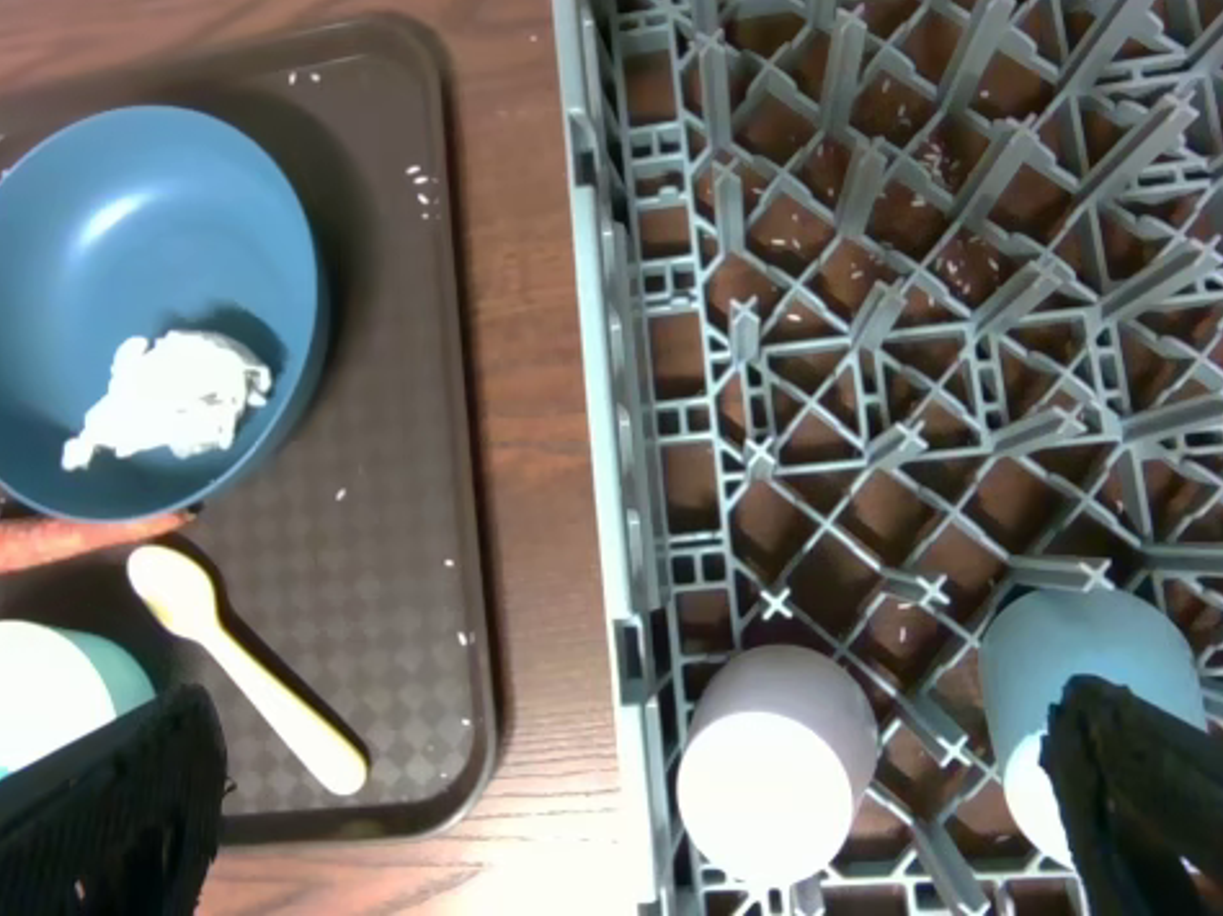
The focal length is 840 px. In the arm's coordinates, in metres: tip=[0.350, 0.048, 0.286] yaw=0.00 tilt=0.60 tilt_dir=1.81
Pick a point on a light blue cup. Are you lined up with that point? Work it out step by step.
Light blue cup: at (21, 685)
Going straight down, the gripper lands at: (720, 621)
Gap right in the image ≈ -0.343 m
Gap up in the image ≈ -0.037 m
Image right, in the arm's axes = (cos(yaw), sin(yaw)) = (cos(0.00), sin(0.00)) = (1.000, 0.000)
Image up, in the arm's axes = (-sin(yaw), cos(yaw)) = (0.000, 1.000)
Move = gap right × image right + gap up × image up = -0.343 × (1.000, 0.000) + (-0.037) × (0.000, 1.000) = (-0.343, -0.037) m
Target = tip + move = (0.350, 0.048) + (-0.343, -0.037) = (0.007, 0.011) m
Length of the move = √((-0.343)² + (-0.037)²) = 0.345 m
Lined up (within 0.02 m)? 0.345 ≥ 0.02, so no
